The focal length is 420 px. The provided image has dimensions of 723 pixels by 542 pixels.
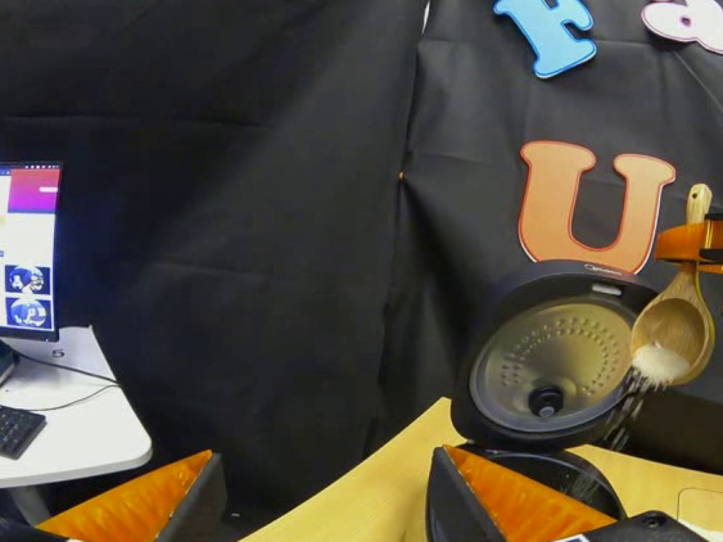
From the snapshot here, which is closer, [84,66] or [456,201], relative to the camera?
[84,66]

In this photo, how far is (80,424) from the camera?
0.41m

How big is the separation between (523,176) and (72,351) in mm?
963

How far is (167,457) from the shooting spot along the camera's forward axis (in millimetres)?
792

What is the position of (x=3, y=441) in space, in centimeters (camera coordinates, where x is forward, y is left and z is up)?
(31.0, 43.7, -23.5)

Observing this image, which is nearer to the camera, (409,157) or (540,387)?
(540,387)

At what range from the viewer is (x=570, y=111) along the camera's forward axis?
0.70 meters

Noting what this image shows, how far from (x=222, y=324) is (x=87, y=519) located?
2.493 feet

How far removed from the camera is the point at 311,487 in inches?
37.75

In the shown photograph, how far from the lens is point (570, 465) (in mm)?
363

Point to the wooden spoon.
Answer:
(674,329)

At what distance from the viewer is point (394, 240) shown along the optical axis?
951 millimetres

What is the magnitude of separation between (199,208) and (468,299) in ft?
1.92

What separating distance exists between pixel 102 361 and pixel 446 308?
0.71m

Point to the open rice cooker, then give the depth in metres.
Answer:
(541,374), 0.368 metres

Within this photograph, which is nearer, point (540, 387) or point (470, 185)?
point (540, 387)

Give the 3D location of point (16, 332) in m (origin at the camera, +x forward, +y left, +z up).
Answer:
(0.411, 0.480, -0.092)

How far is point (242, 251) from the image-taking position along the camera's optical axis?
790 millimetres

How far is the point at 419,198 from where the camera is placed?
89.9 cm
